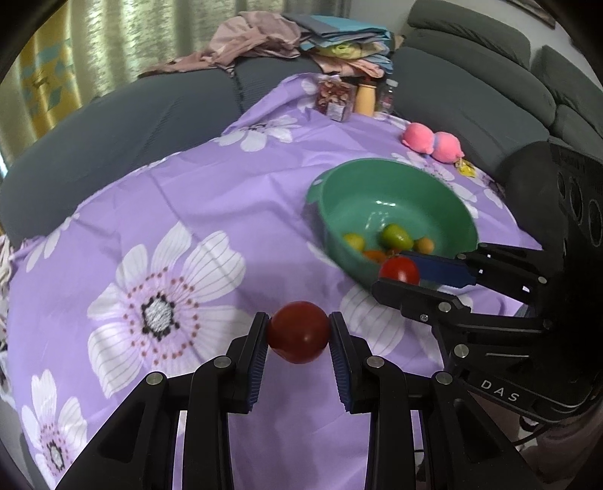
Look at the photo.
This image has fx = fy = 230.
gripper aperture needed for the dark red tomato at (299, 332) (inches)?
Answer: About 1.1 inches
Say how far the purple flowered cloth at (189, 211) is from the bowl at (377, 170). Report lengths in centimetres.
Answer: About 28.7 centimetres
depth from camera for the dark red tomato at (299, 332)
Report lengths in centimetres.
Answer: About 10.1 centimetres
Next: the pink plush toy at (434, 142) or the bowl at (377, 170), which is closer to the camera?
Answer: The bowl
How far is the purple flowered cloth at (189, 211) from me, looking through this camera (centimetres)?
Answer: About 32.2 centimetres
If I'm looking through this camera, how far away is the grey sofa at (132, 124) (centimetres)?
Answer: About 36.2 centimetres
